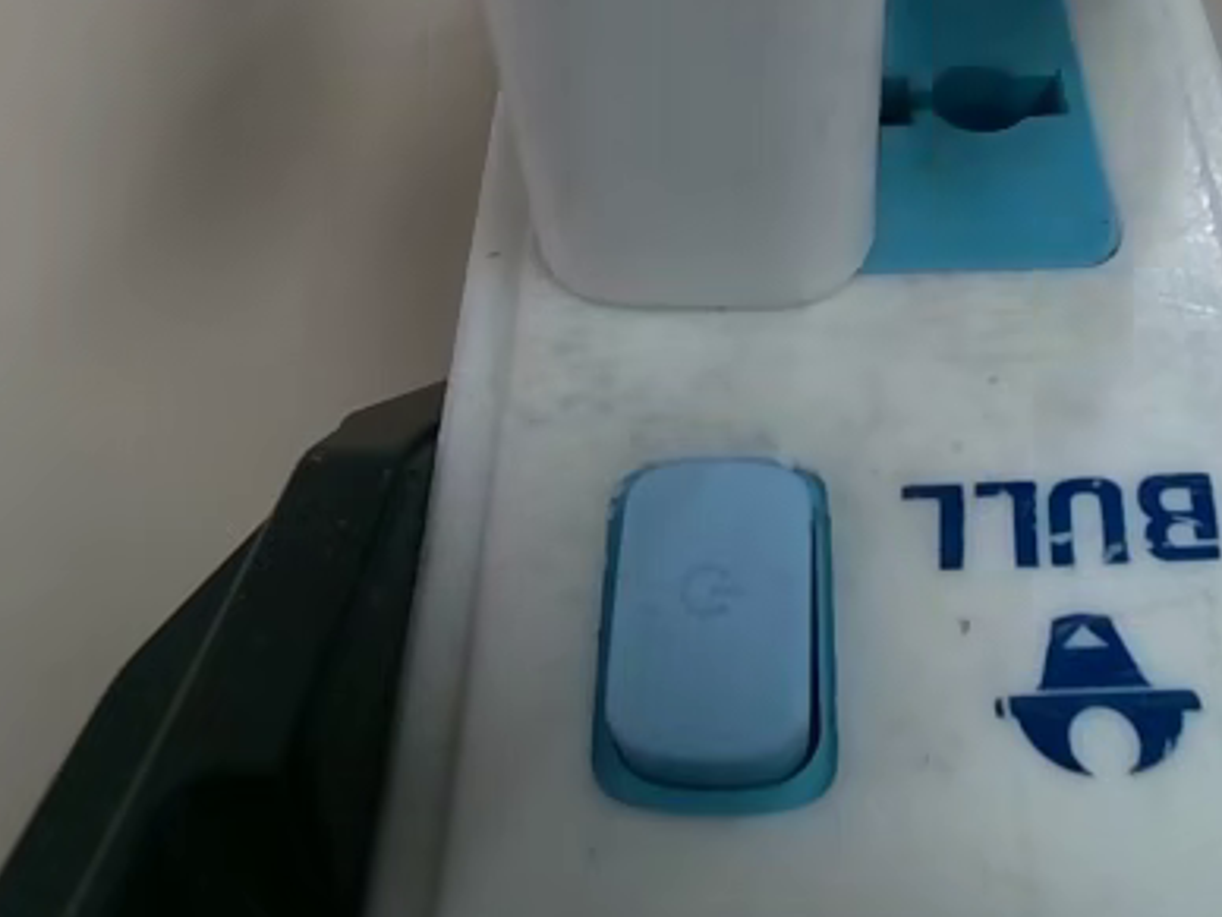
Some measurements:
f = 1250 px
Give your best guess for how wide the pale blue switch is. Around 0.5 inches across.
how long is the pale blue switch Around 0.8 inches, longest side.
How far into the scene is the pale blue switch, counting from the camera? Looks like 2.6 inches.
